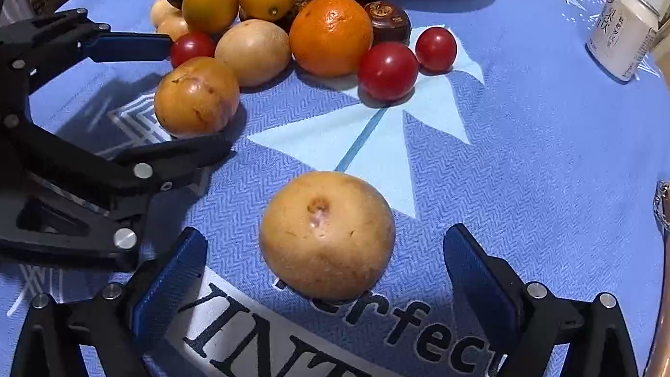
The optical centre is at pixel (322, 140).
Prompt: Give me the signed offset of the red tomatoes from the camera along each of the axes x right, y down, z forward, in cm.
Response: (3.1, -3.7, 14.1)

